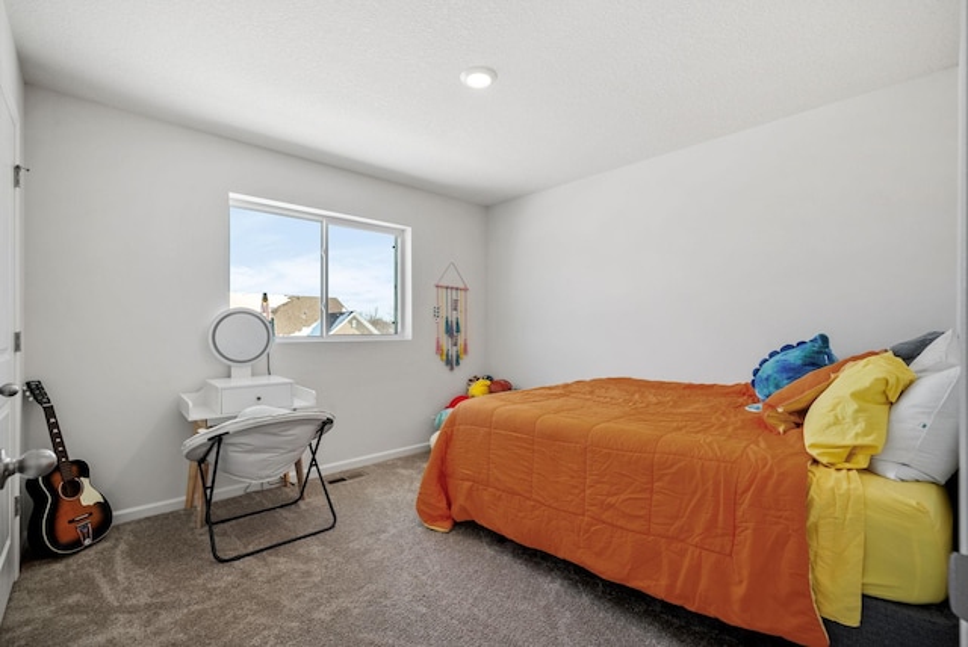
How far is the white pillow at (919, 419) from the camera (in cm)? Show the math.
Opposite edges: (940, 370), (939, 485)
Actual size: about 34.9 cm
Apparent size = sqrt((940 - 939)^2 + (485 - 370)^2) = 115 px
Focal length: about 470 px
Depth = focal length * actual size / apparent size = 470 * 34.9 / 115 = 142.6 cm
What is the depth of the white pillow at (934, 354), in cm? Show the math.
Opposite edges: (909, 365), (958, 350)
Actual size: about 18.4 cm
Apparent size = sqrt((958 - 909)^2 + (365 - 350)^2) = 51 px
Depth = focal length * actual size / apparent size = 470 * 18.4 / 51 = 169.6 cm
